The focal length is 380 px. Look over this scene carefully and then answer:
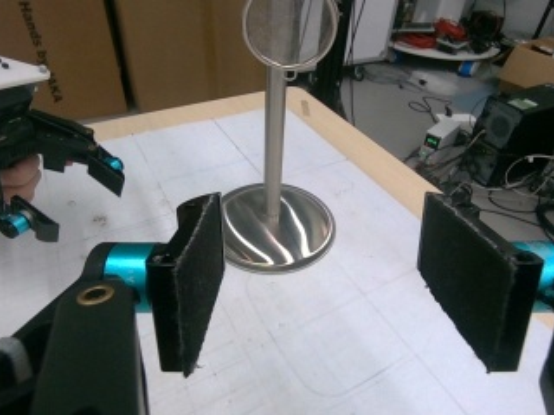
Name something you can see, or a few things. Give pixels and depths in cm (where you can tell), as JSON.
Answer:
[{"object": "ring", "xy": [289, 30]}, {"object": "stand", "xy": [274, 173], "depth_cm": 38.8}]

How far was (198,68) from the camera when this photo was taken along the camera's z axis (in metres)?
1.928

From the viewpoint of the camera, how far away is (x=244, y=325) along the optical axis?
0.334m

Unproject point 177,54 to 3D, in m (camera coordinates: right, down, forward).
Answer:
(-0.484, -0.748, 1.836)

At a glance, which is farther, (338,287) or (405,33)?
(405,33)

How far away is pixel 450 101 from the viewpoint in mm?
2303

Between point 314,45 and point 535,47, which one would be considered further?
point 535,47

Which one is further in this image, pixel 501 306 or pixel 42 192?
pixel 42 192

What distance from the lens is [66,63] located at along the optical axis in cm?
171.8

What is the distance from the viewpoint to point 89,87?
71.80 inches

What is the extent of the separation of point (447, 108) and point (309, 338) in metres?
2.129

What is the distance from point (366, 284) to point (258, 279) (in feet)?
0.352

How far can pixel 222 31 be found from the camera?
1.882m

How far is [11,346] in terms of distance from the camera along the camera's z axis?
0.209 feet

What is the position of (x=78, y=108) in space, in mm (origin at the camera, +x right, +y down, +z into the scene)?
(-975, -491, 1857)

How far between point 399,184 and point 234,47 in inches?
66.54

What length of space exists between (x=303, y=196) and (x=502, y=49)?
9.882 ft

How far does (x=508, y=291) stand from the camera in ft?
0.218
